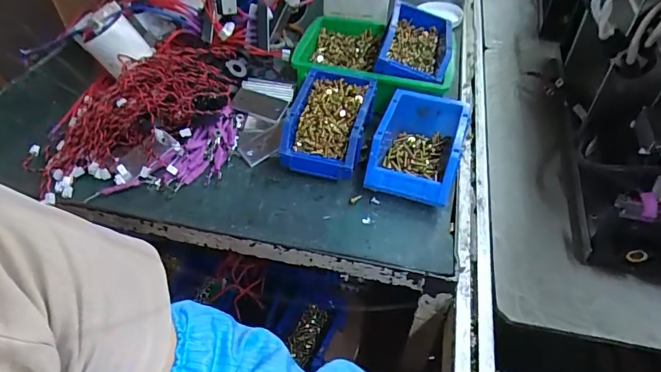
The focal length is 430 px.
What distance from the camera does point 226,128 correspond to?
2.155 ft

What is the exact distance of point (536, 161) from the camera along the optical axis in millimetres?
697

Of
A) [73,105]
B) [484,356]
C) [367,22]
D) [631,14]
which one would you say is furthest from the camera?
[367,22]

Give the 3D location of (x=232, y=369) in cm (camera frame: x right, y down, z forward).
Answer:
(-7.0, 13.1, 30.9)

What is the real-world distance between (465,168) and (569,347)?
32.3 centimetres

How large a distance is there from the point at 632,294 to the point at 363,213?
0.324 m

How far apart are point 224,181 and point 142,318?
1.169 ft

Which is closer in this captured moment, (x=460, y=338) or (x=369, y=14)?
(x=460, y=338)

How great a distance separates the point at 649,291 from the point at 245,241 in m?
0.479

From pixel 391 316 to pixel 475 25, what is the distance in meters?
0.757

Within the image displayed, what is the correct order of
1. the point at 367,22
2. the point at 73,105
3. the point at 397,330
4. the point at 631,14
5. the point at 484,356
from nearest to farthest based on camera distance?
the point at 484,356 < the point at 631,14 < the point at 73,105 < the point at 367,22 < the point at 397,330

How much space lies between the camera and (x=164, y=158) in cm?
60.2

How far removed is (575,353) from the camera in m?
0.667

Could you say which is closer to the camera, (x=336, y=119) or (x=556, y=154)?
(x=336, y=119)

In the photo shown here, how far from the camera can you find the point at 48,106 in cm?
69.5

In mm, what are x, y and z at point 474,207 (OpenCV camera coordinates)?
(198, 29, 597)

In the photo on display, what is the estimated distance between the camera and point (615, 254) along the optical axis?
48.8 cm

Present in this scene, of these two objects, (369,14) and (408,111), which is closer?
(408,111)

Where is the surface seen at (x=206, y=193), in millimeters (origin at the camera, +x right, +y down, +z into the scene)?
(-166, 9, 578)

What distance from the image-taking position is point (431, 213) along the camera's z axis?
1.820 ft

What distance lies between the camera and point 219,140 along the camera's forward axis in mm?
626

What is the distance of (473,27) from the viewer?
3.628 ft

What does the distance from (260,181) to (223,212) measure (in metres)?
0.068
